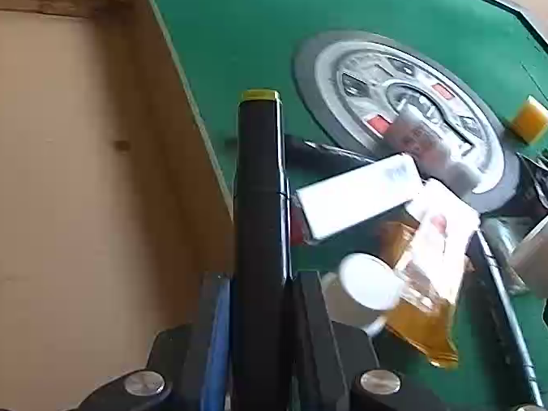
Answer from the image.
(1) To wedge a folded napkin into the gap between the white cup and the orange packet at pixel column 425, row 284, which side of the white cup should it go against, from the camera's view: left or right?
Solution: Left
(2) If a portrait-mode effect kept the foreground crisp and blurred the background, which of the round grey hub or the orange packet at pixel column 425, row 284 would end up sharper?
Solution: The orange packet
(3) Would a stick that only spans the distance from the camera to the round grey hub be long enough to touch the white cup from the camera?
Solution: Yes
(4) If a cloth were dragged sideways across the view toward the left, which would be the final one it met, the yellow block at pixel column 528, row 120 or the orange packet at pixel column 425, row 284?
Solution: The orange packet
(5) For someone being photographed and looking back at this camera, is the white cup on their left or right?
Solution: Left
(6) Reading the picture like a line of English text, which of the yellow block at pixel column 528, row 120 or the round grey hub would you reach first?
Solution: The round grey hub
